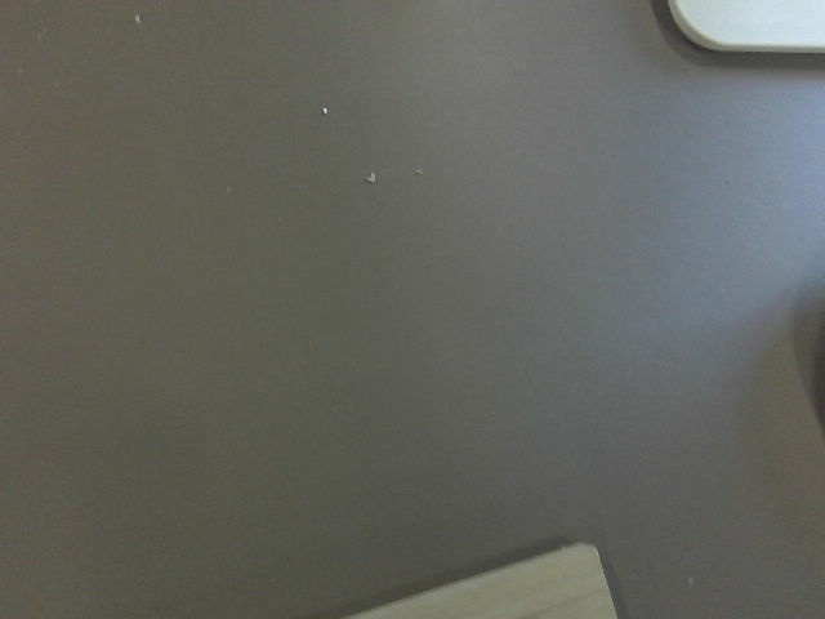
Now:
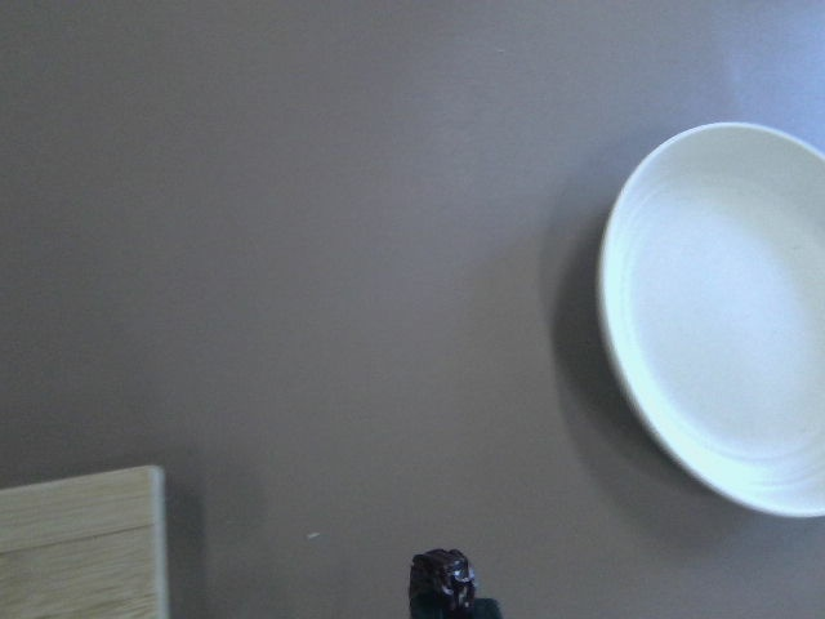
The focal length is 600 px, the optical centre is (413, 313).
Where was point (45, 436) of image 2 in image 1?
[501, 535]
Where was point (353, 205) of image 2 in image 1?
[663, 318]
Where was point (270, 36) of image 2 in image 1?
[576, 184]
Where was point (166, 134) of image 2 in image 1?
[524, 280]
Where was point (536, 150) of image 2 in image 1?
[781, 249]
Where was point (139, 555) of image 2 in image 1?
out of view
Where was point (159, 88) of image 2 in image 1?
[510, 242]
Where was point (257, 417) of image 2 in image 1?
[634, 501]
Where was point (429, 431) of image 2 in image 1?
[751, 497]
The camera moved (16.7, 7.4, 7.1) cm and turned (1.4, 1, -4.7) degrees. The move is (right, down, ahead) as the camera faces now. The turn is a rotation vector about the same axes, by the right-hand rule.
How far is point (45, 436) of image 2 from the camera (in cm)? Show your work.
Match in image 1: (501, 535)
Lens distortion: small
With the camera's turn undone = (501, 535) rotated by (-1.4, -1, 4.7) degrees = (472, 557)
Parallax in x = 472 - 45 = 427 px
Pixels from centre = 472 - 413 = 59 px
Depth = (focal length * move right - pixels from centre * move ahead) / parallax = (600 * 16.7 - 59 * 7.1) / 427 = (10020 - 418.9) / 427 = 9601.1 / 427 = 22.5 cm
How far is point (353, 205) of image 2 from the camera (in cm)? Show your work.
Match in image 1: (663, 318)
Lens distortion: small
With the camera's turn undone = (663, 318) rotated by (-1.4, -1, 4.7) degrees = (649, 352)
Parallax in x = 649 - 353 = 296 px
Pixels from centre = 649 - 413 = 236 px
Depth = (focal length * move right - pixels from centre * move ahead) / parallax = (600 * 16.7 - 236 * 7.1) / 296 = (10020 - 1675.6) / 296 = 8344.4 / 296 = 28.2 cm
